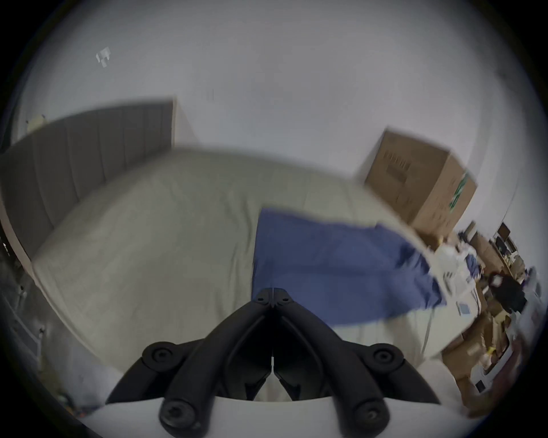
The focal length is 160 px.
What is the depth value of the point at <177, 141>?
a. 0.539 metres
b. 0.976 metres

b.

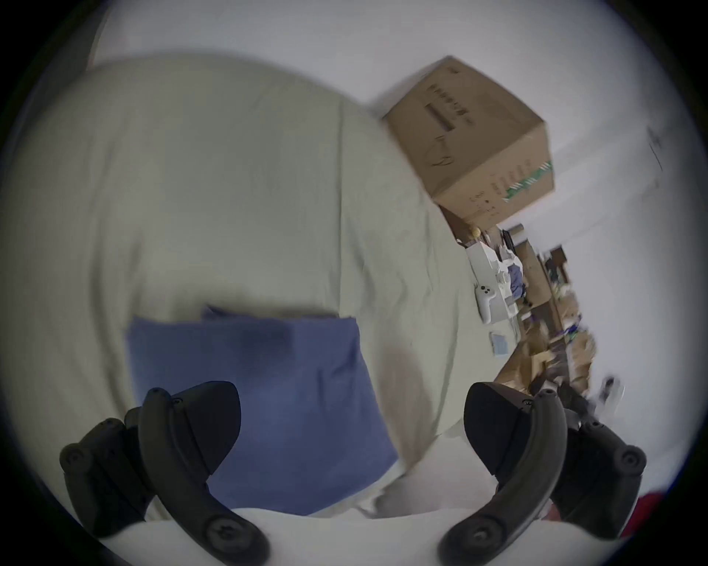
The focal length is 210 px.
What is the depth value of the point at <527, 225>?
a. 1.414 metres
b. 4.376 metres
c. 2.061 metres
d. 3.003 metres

c.

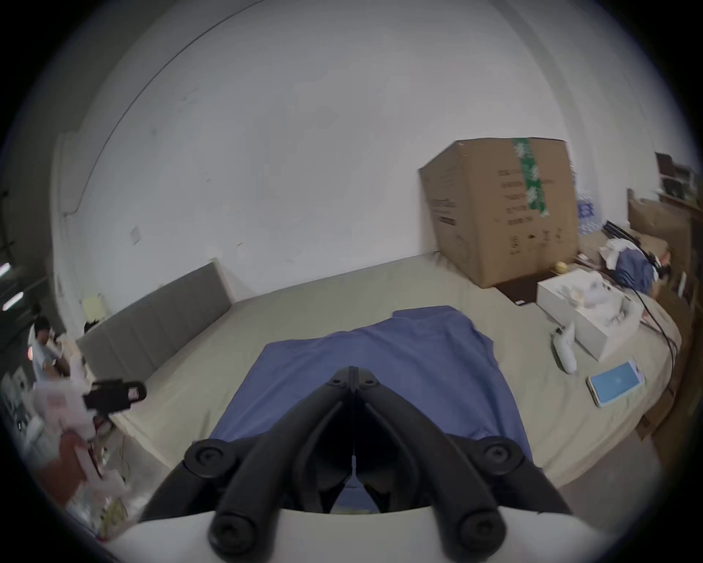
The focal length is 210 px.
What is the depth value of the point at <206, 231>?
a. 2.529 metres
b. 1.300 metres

b.

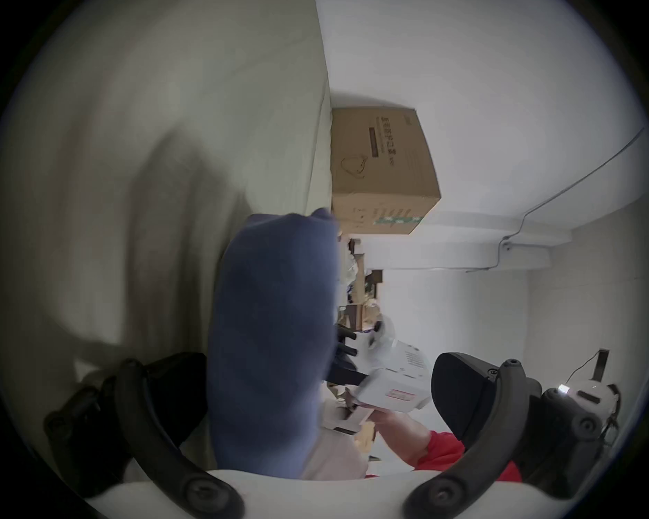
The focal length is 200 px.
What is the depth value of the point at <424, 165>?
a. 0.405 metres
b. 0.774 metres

b.

